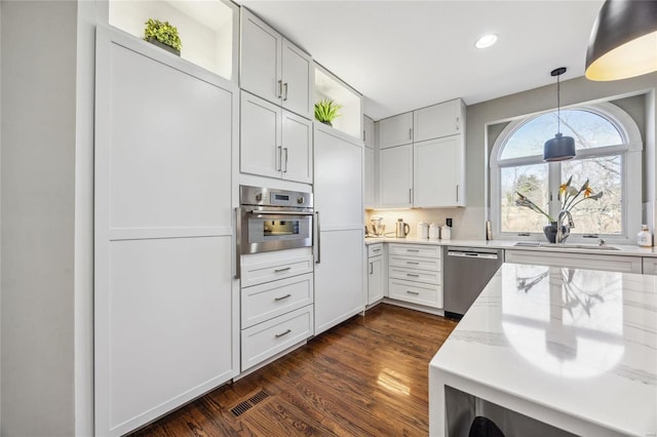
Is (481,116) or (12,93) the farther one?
(481,116)

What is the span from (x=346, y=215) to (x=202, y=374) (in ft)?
5.83

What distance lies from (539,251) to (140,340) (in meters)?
3.13

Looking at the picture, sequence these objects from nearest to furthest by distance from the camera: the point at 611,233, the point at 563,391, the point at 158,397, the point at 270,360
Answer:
the point at 563,391, the point at 158,397, the point at 270,360, the point at 611,233

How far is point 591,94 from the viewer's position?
2.62 m

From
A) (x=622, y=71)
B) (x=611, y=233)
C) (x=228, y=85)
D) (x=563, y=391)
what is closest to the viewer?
(x=563, y=391)

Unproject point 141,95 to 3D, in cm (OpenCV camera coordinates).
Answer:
(-95, -62, 132)

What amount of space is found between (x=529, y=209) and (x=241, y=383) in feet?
11.4

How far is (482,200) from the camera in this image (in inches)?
127

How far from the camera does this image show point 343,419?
4.80 feet

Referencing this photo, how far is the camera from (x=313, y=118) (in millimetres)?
2309

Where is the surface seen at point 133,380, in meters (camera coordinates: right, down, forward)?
(-0.97, 0.80, 1.29)

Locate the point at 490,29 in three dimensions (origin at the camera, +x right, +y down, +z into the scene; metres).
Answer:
(1.24, -1.45, 1.99)

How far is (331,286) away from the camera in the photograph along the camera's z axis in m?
2.51

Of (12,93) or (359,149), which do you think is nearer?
(12,93)

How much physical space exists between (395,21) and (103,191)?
84.7 inches

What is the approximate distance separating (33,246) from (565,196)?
4.23 meters

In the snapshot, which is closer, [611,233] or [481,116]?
[611,233]

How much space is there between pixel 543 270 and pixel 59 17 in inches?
102

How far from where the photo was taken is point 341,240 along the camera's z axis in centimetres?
264

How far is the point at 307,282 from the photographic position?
7.42 ft

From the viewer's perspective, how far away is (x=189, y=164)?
1492mm

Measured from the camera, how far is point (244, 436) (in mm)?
1340
